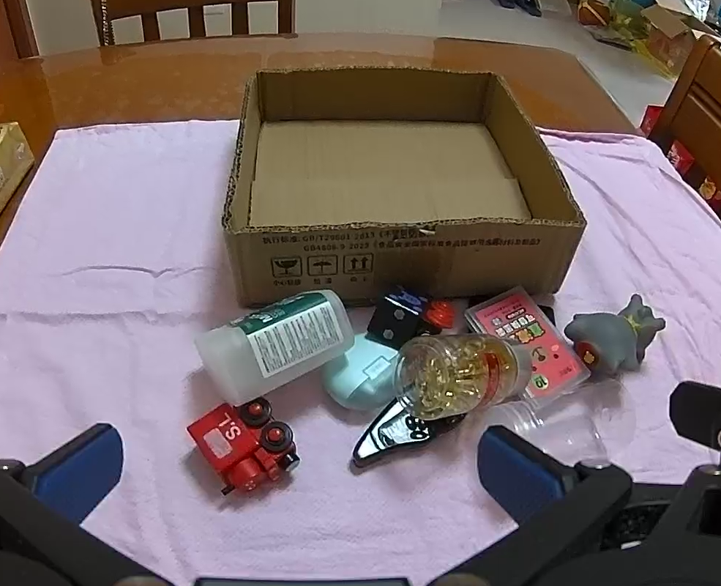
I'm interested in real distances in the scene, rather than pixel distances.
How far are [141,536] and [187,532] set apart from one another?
0.028m

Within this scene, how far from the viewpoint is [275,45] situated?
27.58 inches

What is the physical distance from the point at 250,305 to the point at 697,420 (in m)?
0.310

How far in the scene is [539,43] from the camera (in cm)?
272.6

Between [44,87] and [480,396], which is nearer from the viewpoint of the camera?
[480,396]

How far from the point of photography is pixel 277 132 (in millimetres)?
527

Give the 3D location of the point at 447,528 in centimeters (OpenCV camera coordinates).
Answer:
(5.4, 13.8, 29.9)

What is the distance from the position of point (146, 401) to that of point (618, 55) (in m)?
3.364

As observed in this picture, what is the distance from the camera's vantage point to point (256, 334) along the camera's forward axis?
0.302 m

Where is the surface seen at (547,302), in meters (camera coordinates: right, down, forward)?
(0.149, 0.007, 0.418)

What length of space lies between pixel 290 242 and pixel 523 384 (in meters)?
0.176

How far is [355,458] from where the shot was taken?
315mm

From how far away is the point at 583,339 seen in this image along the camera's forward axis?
359mm

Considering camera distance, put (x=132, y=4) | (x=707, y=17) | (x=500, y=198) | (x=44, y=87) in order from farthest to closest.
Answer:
(x=707, y=17), (x=132, y=4), (x=44, y=87), (x=500, y=198)

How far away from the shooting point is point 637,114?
7.506 ft

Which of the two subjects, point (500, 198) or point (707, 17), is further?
point (707, 17)

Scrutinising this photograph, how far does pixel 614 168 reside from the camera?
1.805 ft

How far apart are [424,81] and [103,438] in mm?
496

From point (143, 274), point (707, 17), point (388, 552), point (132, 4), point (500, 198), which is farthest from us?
point (707, 17)

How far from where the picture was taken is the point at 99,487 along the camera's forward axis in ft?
0.379

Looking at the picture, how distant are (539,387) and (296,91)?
0.366m

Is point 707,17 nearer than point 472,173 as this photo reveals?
No

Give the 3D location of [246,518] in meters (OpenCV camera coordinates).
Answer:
(-0.064, 0.131, 0.293)
